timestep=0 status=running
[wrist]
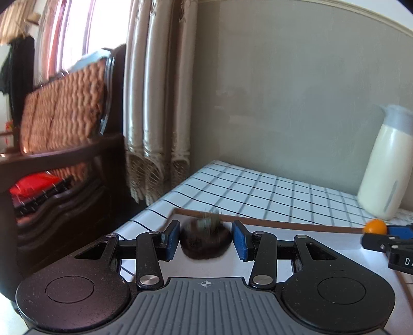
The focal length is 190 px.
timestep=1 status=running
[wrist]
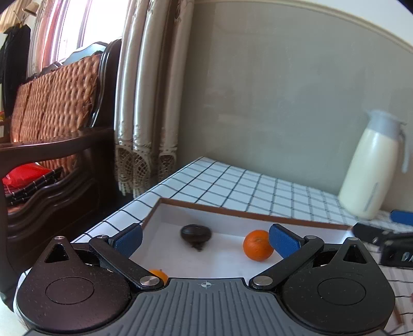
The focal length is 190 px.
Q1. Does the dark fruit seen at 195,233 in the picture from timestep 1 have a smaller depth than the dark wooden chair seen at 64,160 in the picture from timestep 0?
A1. yes

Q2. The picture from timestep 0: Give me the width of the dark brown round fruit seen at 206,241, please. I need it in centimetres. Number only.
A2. 3.5

